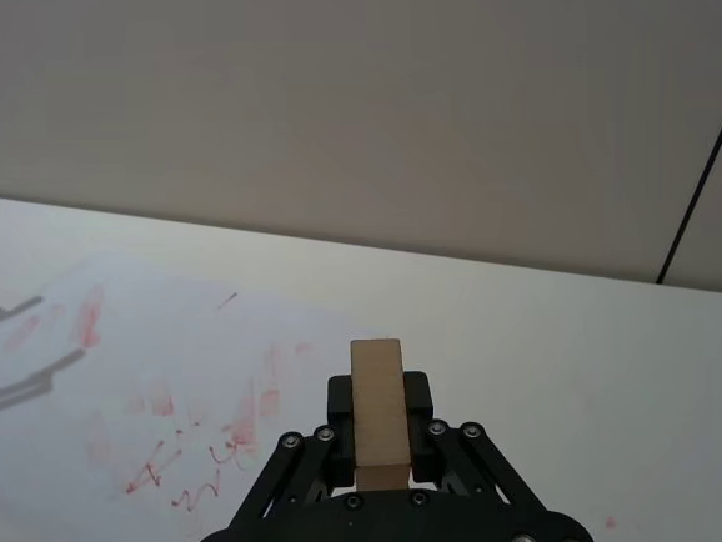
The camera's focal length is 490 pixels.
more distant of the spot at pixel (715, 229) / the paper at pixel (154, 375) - the spot at pixel (715, 229)
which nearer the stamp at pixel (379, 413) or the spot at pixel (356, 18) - the stamp at pixel (379, 413)
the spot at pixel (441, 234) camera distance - 0.467 m
